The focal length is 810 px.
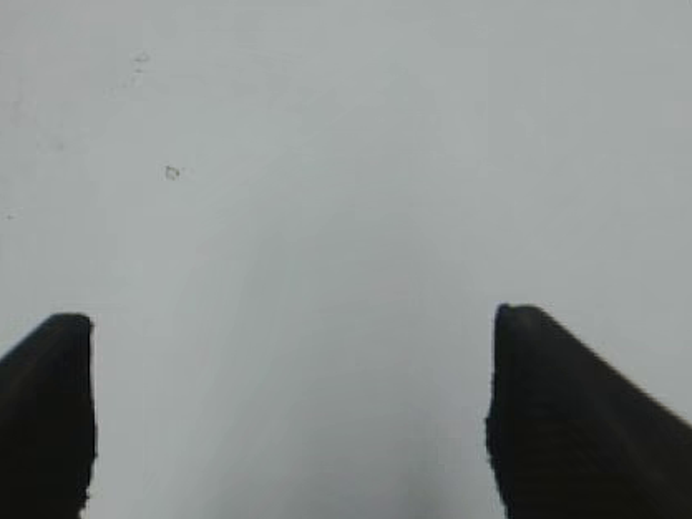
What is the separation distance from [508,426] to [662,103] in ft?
1.313

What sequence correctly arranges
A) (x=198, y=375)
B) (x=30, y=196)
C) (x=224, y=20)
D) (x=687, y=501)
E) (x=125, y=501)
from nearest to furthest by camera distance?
(x=687, y=501)
(x=125, y=501)
(x=198, y=375)
(x=30, y=196)
(x=224, y=20)

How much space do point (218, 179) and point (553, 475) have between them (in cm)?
32.4

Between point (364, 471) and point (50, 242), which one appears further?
point (50, 242)

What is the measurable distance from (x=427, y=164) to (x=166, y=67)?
0.155 meters

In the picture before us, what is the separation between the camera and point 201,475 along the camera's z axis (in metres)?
0.327

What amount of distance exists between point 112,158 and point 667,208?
284 millimetres

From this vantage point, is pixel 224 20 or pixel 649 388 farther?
pixel 224 20

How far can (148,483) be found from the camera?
32.3 centimetres

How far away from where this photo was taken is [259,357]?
0.356m

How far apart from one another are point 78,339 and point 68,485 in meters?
0.019

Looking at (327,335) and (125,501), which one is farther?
(327,335)

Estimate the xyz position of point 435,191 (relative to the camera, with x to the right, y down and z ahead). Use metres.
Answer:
(0.046, -0.035, 0.416)

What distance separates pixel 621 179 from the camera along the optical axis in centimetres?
43.3

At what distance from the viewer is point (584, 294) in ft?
1.288

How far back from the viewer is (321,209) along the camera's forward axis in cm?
40.2

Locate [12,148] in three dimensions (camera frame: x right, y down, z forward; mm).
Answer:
(-168, -56, 402)

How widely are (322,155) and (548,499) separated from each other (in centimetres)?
33.1

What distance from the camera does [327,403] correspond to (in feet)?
1.145

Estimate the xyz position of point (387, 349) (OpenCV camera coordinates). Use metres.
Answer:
(0.018, 0.039, 0.365)

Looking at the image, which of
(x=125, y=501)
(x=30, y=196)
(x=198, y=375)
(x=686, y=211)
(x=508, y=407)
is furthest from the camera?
(x=686, y=211)

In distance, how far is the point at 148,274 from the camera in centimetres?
37.2

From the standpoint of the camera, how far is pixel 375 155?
425mm
